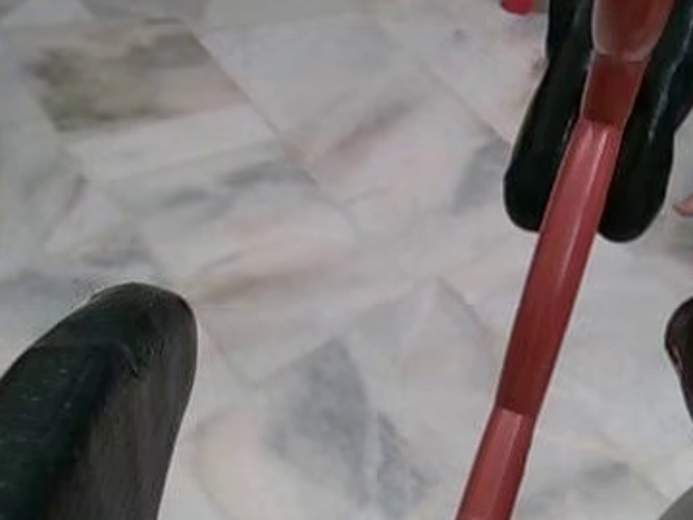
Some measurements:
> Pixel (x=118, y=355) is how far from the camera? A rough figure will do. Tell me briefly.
Roughly 3 inches from the viewpoint.
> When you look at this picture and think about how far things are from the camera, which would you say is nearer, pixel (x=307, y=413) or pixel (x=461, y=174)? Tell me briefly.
pixel (x=307, y=413)
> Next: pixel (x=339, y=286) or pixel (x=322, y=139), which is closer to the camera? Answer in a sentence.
Pixel (x=339, y=286) is closest.
